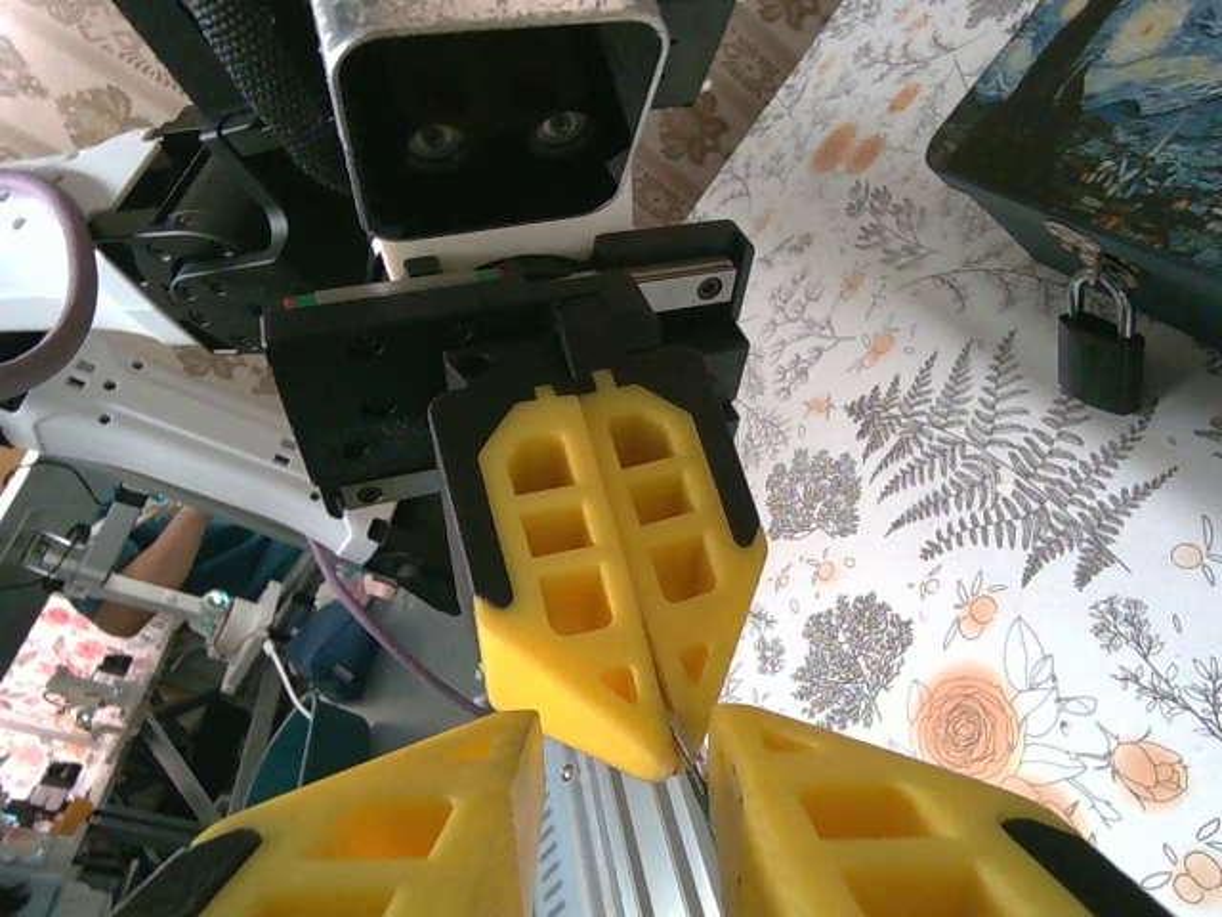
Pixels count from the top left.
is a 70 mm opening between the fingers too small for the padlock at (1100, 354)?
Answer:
No
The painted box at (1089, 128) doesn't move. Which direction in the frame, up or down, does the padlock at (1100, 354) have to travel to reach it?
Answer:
Up
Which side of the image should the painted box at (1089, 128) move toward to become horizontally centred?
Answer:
Left
